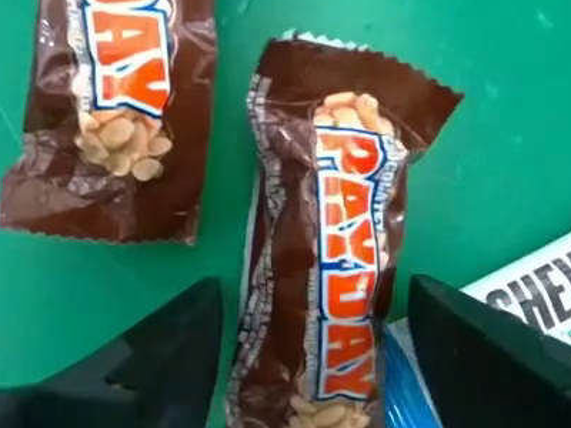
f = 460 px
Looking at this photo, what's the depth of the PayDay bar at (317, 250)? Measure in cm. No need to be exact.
8
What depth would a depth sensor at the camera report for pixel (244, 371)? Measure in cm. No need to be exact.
9
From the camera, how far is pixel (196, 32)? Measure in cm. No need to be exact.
9
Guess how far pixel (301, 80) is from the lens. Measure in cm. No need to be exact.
9
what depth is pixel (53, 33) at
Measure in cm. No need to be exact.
8
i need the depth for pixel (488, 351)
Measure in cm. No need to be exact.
7
